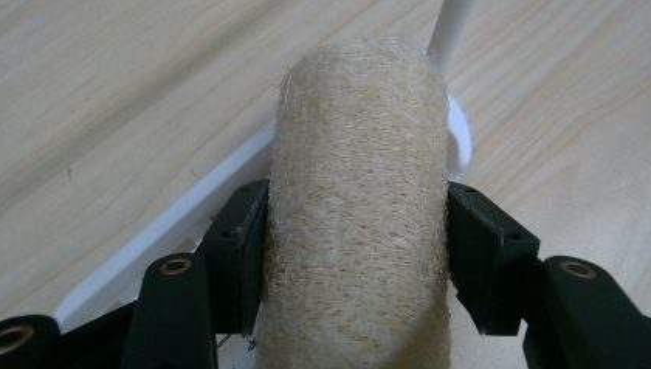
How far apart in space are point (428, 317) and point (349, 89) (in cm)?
4.7

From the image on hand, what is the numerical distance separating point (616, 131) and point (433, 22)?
8.8cm

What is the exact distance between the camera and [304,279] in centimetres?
6.0

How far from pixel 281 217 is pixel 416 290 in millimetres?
29

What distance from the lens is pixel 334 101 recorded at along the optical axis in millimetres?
69

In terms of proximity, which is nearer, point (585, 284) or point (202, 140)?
point (585, 284)

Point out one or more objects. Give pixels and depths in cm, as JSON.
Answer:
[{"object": "loofah sponge", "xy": [360, 202], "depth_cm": 6.2}]

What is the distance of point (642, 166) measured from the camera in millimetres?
130

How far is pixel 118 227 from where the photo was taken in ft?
0.420

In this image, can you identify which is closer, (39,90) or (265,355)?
(265,355)

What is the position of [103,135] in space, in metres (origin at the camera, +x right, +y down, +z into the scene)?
(-0.094, -0.021, 0.141)

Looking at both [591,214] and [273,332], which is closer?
[273,332]

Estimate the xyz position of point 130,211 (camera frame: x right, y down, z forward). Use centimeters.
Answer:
(-7.6, 1.1, 13.0)

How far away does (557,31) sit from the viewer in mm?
151

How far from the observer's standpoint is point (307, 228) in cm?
6.2

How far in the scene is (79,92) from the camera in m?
0.148

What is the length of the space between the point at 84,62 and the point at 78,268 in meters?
0.094

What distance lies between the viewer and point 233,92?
5.73 inches
